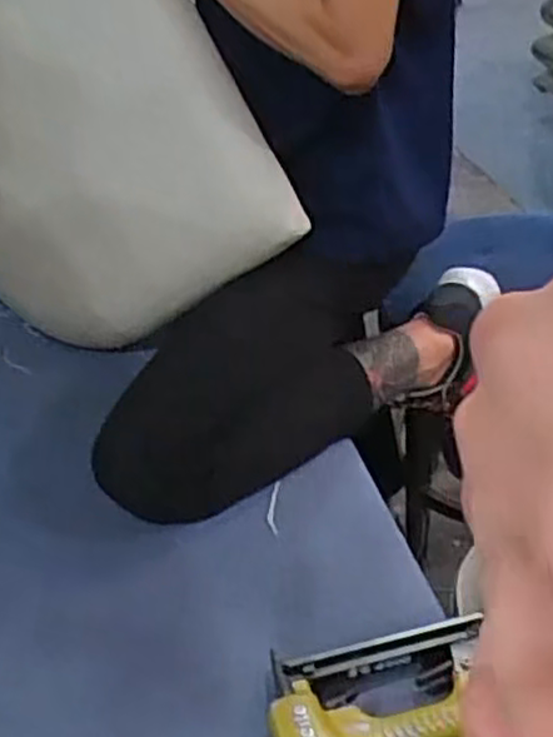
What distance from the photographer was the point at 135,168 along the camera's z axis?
866mm

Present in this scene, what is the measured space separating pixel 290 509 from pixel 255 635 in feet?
0.485

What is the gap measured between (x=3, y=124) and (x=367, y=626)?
68.3cm

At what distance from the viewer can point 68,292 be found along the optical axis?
1.033 m

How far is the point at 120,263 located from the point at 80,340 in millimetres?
155

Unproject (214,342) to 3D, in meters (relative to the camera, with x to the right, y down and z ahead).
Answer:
(-0.064, -0.027, 0.881)

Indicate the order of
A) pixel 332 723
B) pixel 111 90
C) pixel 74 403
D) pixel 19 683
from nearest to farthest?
pixel 332 723 → pixel 19 683 → pixel 111 90 → pixel 74 403

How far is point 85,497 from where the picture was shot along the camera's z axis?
853 millimetres

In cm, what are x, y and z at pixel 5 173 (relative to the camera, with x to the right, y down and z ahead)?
(-32.3, -23.2, 101.8)

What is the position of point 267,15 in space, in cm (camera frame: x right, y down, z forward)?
(-0.9, -32.6, 80.0)

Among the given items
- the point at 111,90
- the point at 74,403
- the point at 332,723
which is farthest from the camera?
the point at 74,403

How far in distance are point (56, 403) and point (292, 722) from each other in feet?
1.575

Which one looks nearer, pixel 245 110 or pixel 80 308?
pixel 245 110

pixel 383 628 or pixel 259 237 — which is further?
pixel 259 237

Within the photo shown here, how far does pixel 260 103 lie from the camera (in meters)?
0.868

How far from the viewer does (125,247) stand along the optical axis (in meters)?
0.939

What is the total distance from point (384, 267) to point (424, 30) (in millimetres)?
241

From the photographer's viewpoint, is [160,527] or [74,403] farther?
[74,403]

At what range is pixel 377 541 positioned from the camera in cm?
81.9

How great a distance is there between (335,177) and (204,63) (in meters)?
0.177

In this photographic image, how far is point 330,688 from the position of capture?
0.677 metres

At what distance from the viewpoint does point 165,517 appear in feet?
2.770

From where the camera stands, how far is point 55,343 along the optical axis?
1086 mm
